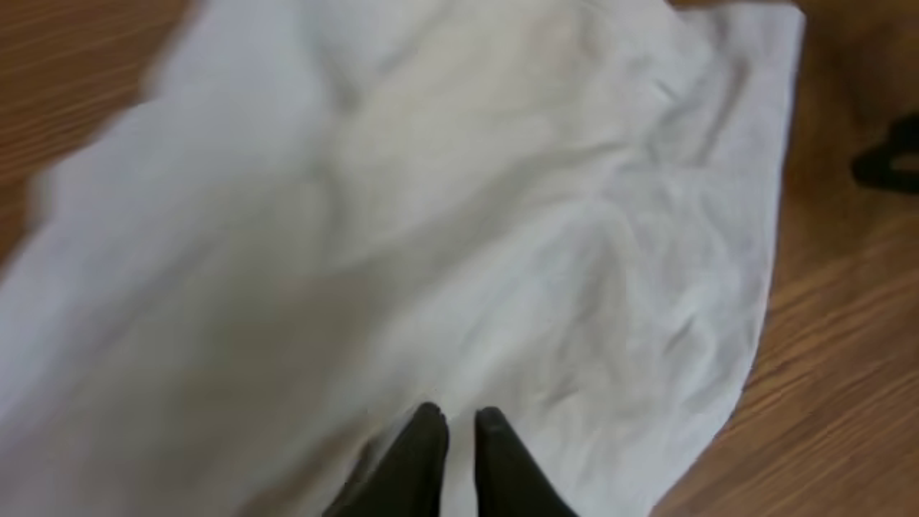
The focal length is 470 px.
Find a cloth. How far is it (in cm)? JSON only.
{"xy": [474, 216], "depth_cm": 23.3}
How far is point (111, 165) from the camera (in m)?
0.201
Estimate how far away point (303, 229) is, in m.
0.216
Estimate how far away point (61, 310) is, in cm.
19.5
